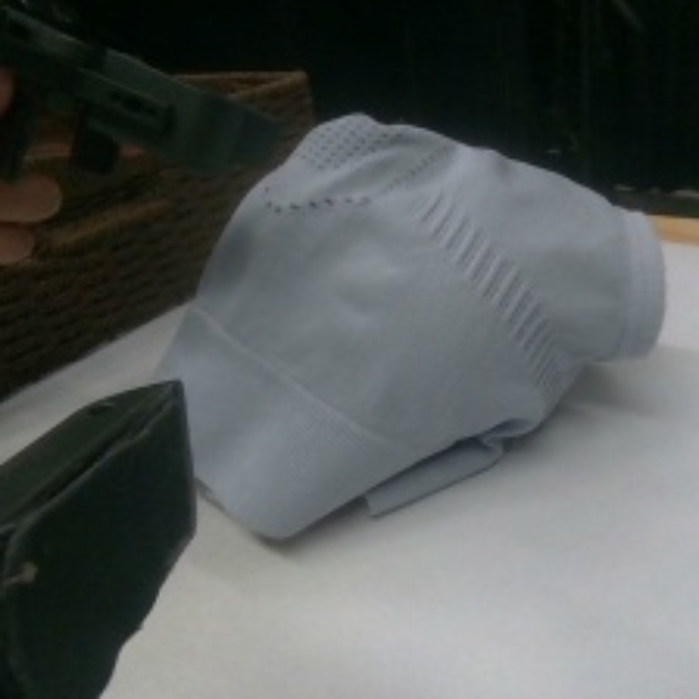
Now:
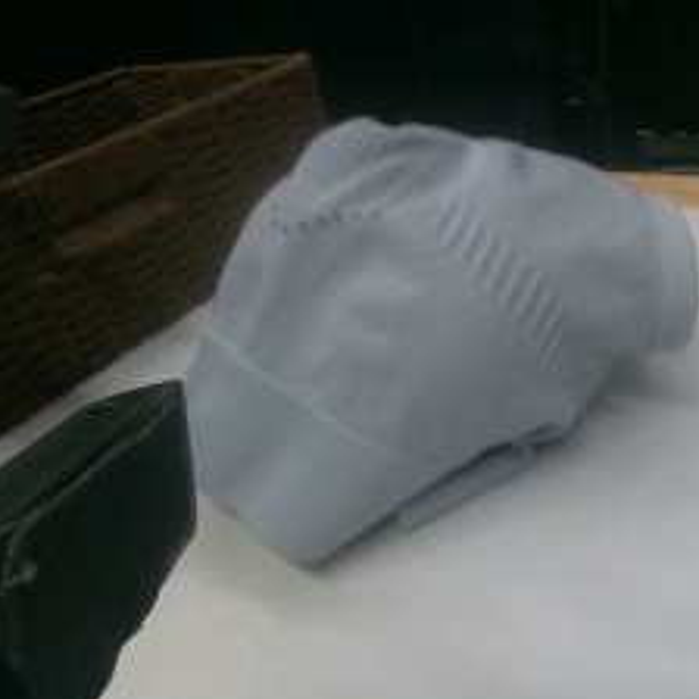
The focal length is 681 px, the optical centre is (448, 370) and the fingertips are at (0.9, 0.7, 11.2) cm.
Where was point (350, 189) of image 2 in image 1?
[342, 177]
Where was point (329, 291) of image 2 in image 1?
[315, 272]
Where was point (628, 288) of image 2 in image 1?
[599, 287]
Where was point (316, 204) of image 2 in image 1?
[309, 188]
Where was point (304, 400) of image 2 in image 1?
[283, 375]
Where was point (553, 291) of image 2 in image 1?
[529, 284]
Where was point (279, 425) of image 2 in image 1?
[256, 398]
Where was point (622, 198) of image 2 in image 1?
[597, 206]
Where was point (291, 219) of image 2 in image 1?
[284, 202]
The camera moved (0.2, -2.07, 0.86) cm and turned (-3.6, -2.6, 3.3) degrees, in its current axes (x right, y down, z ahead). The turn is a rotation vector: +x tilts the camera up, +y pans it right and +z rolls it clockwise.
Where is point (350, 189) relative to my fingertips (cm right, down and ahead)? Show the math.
Match in image 1: (342, 177)
Lens distortion: small
Without the rotation = (342, 177) rotated by (3.6, 2.6, -3.3) degrees = (359, 137)
Parallax in y = 137 - 189 = -52 px
Pixels from centre = 137 - 370 = -233 px
Depth = (focal length × move down - pixels from centre × move ahead) / parallax = (681 × (-2.07) - (-233) × 0.86) / (-52) = (-1409.67 - (-200.38)) / (-52) = -1209.29 / (-52) = 23.3 cm
Right of the camera = (x - centre x) × depth / focal length = (350 - 448) × 23.3 / 681 = -3.4 cm
Down from the camera = (y - centre y) × depth / focal length = (189 - 370) × 23.3 / 681 = -6.2 cm
Offset = (right, down, depth) - fingertips = (-3.4, -6.2, 23.3) - (0.9, 0.7, 11.2) = (-4.3, -6.9, 12.1) cm
Between the fingers? no
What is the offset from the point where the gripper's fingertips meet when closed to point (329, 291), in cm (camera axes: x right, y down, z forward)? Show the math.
Match in image 1: (315, 272)
Lens distortion: small
Without the rotation = (315, 272) rotated by (3.6, 2.6, -3.3) degrees = (339, 236)
Parallax in y = 236 - 291 = -55 px
Pixels from centre = 236 - 370 = -134 px
Depth = (focal length × move down - pixels from centre × move ahead) / parallax = (681 × (-2.07) - (-134) × 0.86) / (-55) = (-1409.67 - (-115.24)) / (-55) = -1294.43 / (-55) = 23.5 cm
Right of the camera = (x - centre x) × depth / focal length = (329 - 448) × 23.5 / 681 = -4.1 cm
Down from the camera = (y - centre y) × depth / focal length = (291 - 370) × 23.5 / 681 = -2.7 cm
Offset = (right, down, depth) - fingertips = (-4.1, -2.7, 23.5) - (0.9, 0.7, 11.2) = (-5.0, -3.4, 12.3) cm
Between the fingers? no
